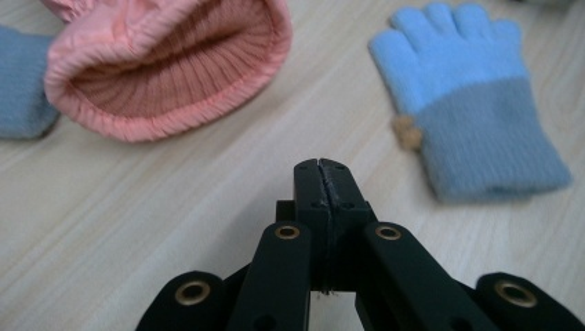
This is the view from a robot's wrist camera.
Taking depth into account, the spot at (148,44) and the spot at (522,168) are 15.8 cm apart.
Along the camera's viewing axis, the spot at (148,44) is 10.8 cm out.
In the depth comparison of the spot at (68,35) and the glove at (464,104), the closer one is the spot at (68,35).
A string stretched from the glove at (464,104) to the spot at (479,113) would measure 0.8 cm.
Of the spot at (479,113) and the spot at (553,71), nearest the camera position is the spot at (479,113).
